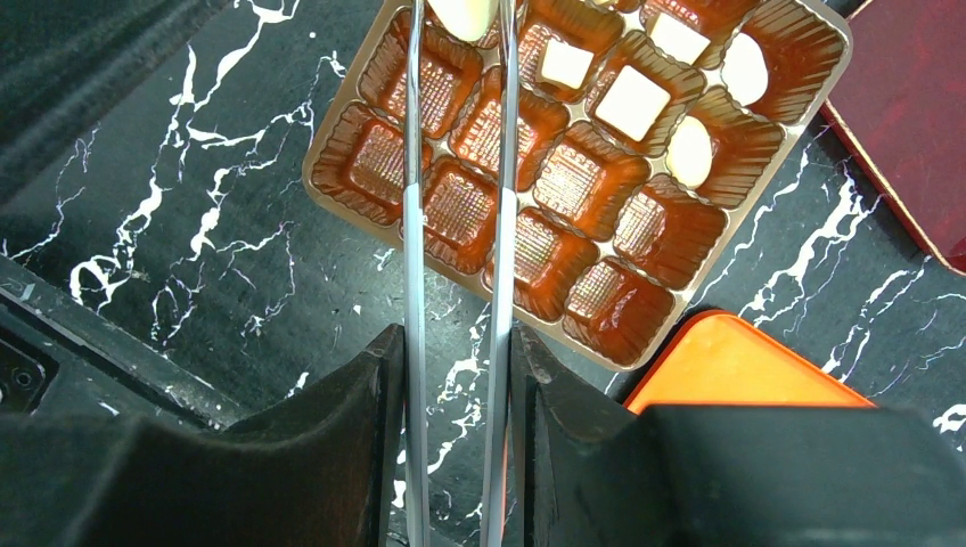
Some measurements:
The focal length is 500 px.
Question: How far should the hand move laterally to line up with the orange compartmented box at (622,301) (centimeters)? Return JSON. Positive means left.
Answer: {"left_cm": -8.4}

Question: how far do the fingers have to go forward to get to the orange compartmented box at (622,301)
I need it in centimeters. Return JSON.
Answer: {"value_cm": 7.8}

